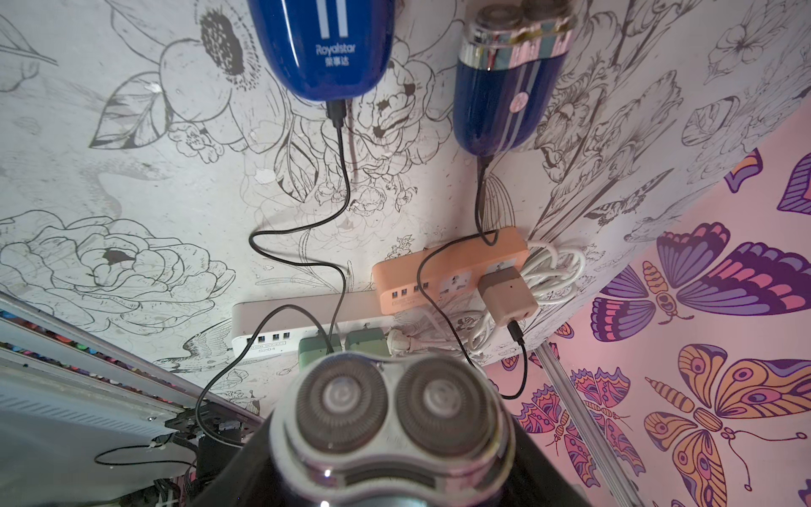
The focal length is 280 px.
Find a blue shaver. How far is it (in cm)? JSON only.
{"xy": [516, 41], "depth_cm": 12.8}
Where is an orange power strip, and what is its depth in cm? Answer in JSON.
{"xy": [469, 259], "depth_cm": 27.9}
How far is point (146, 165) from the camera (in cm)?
15.2
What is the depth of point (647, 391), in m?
0.569
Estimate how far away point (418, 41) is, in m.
0.146
